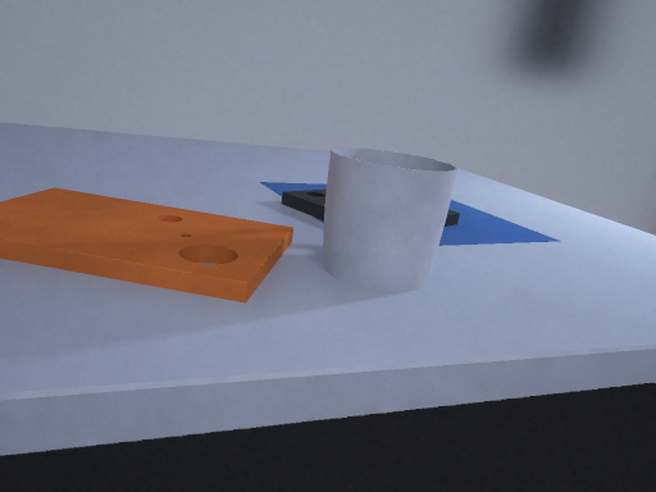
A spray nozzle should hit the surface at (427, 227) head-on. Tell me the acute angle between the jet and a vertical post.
87 deg

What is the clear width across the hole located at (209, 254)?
39 mm

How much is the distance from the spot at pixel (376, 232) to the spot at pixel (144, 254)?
150 mm

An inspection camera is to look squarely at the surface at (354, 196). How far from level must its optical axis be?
2 deg

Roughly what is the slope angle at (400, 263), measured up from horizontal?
84 deg

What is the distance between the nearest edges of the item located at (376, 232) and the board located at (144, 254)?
31 mm

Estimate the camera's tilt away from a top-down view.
73 deg

